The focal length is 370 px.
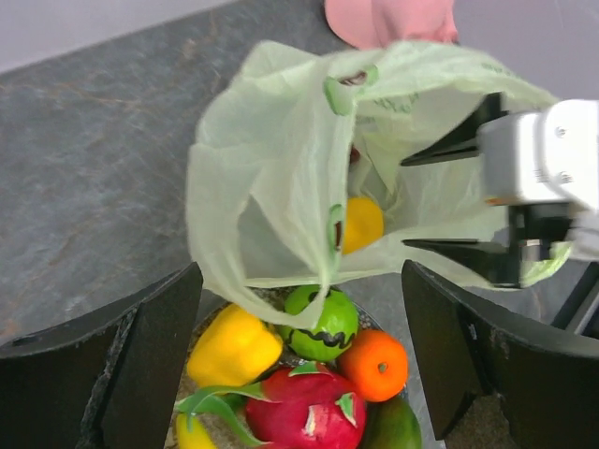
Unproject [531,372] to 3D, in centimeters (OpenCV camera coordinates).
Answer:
(4.0, 2.6, 6.5)

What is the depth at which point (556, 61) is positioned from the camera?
0.656 m

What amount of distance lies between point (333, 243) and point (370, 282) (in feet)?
0.854

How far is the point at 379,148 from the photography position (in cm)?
54.2

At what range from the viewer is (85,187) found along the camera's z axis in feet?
1.345

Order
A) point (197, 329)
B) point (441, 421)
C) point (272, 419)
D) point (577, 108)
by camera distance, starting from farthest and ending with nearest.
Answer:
point (197, 329) → point (272, 419) → point (577, 108) → point (441, 421)

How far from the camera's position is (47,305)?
36.2 cm

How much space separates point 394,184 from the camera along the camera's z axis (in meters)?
0.549

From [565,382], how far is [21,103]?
54.1cm

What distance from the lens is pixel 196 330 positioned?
0.378m

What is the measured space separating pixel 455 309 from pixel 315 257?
0.143m

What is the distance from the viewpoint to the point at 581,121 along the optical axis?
160mm

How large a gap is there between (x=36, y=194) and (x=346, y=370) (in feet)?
1.260

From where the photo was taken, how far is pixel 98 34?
0.466 meters

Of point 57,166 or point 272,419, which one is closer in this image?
point 272,419

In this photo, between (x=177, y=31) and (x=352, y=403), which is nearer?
(x=352, y=403)

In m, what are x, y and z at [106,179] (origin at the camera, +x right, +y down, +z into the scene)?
(-0.229, -0.054, 0.420)
